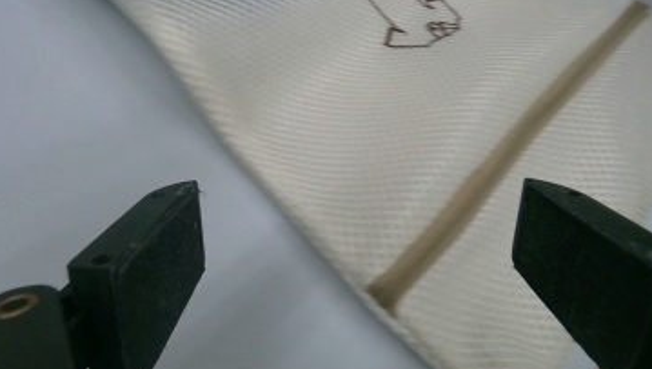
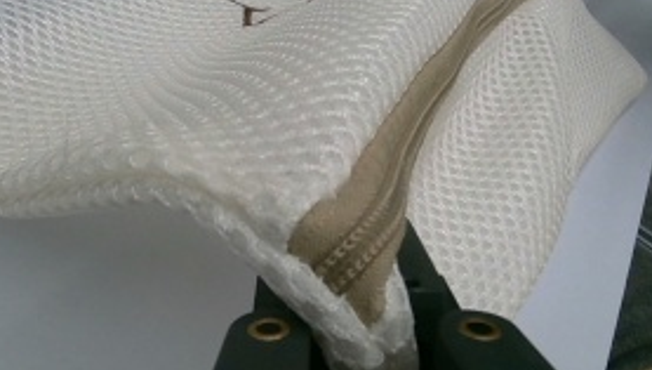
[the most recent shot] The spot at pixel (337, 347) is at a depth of 2.9 inches.
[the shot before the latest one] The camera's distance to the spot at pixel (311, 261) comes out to 6.2 inches.
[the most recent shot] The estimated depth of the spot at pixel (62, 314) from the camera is 5.0 inches.
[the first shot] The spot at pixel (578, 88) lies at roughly 8.8 inches from the camera.
